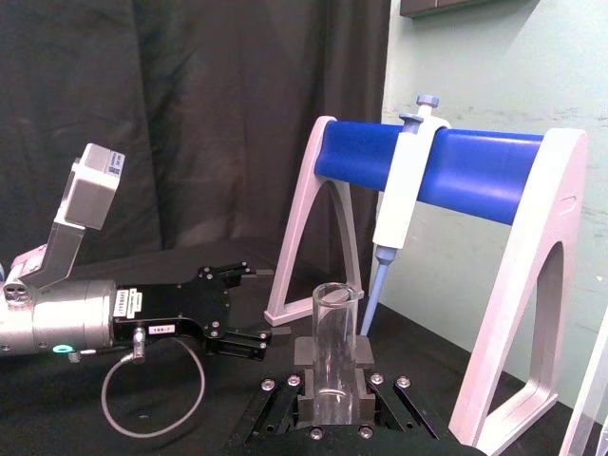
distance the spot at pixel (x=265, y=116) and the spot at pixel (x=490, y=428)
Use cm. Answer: Roughly 66.5 cm
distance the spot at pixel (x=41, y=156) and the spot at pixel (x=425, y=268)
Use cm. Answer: Roughly 78.2 cm
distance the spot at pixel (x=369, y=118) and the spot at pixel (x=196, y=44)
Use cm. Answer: Roughly 38.8 cm
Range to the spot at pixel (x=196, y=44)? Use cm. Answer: Roughly 68.0 cm
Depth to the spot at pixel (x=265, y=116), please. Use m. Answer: Roughly 0.788 m
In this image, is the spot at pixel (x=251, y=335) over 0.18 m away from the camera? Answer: Yes
